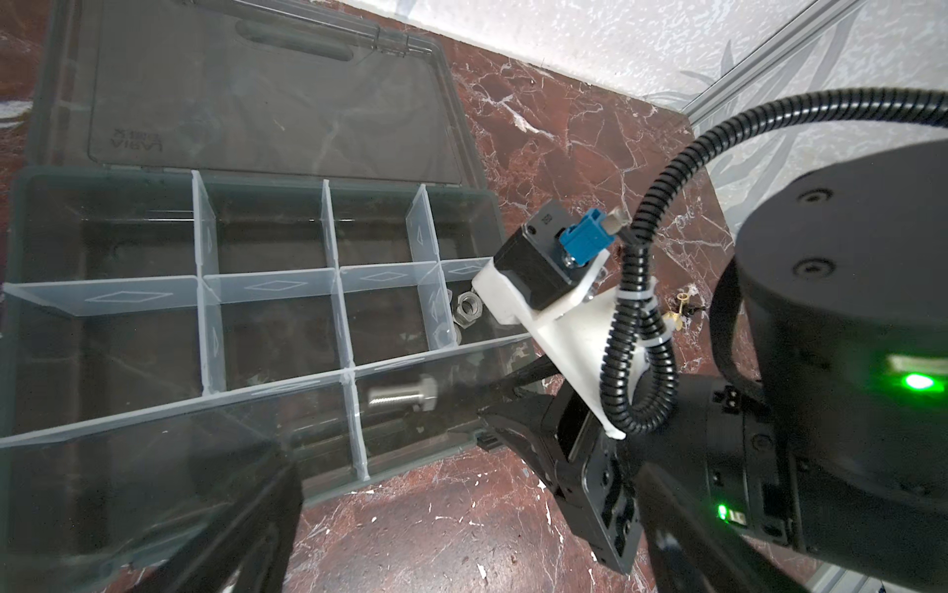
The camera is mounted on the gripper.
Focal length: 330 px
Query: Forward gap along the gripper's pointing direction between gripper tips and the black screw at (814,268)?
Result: ~0.005 m.
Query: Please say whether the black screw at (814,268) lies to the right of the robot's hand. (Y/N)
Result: Y.
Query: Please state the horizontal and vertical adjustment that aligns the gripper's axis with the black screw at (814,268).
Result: Right 0.076 m, then up 0.060 m.
